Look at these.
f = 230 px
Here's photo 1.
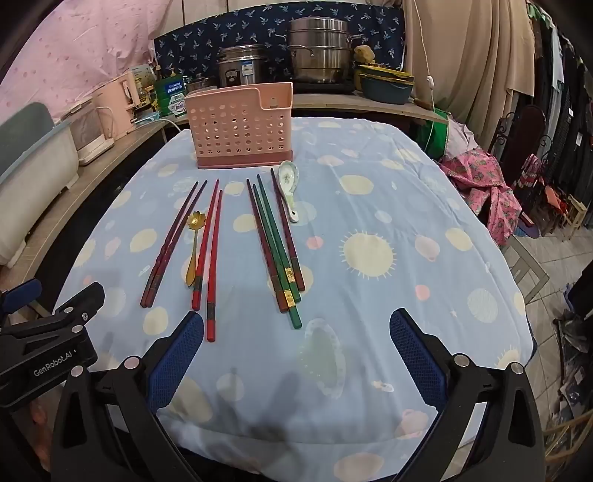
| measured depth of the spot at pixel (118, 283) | 9 inches |
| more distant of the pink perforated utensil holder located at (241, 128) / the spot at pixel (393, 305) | The pink perforated utensil holder located at (241, 128) |
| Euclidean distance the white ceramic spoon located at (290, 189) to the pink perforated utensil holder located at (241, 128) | 6 inches |
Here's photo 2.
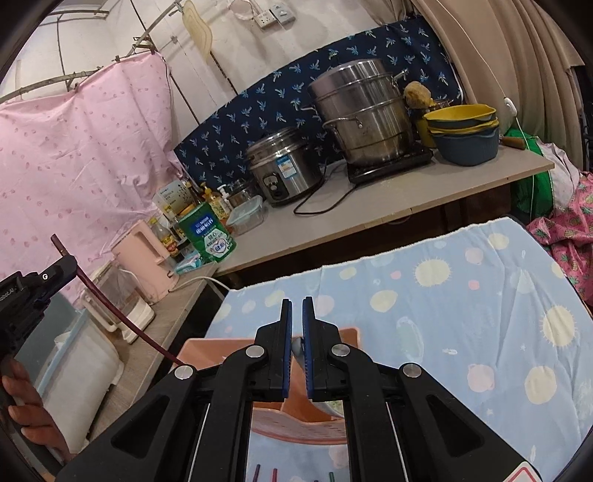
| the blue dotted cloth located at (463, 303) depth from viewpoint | 10 inches |
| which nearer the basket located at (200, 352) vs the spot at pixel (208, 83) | The basket located at (200, 352) |
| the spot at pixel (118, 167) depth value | 30 inches |
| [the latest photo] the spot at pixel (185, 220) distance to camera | 26 inches |
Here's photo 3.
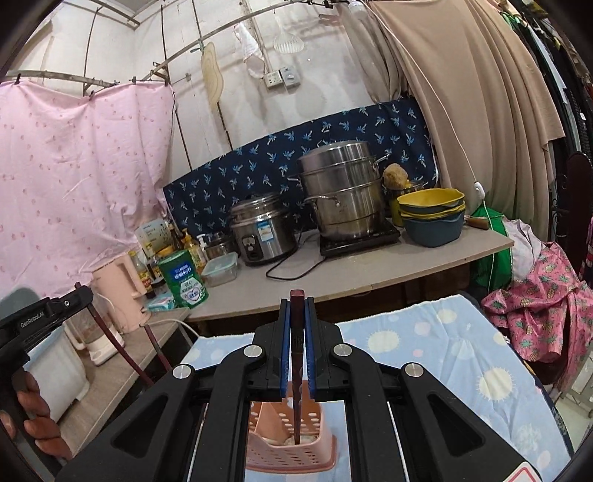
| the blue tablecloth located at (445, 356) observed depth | 12 inches |
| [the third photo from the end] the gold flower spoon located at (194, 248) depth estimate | 10 inches |
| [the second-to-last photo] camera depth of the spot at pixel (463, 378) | 7 inches |
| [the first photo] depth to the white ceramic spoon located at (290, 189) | 13 inches |
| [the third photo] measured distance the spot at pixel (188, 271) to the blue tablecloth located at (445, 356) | 29 inches |
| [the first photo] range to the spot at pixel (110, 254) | 10 inches |
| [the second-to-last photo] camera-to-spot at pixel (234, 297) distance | 21 inches |
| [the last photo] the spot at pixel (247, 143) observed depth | 44 inches |
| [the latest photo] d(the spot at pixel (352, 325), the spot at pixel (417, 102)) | 39 inches |
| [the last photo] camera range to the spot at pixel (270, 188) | 43 inches |
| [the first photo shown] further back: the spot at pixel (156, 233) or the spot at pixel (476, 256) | The spot at pixel (156, 233) |
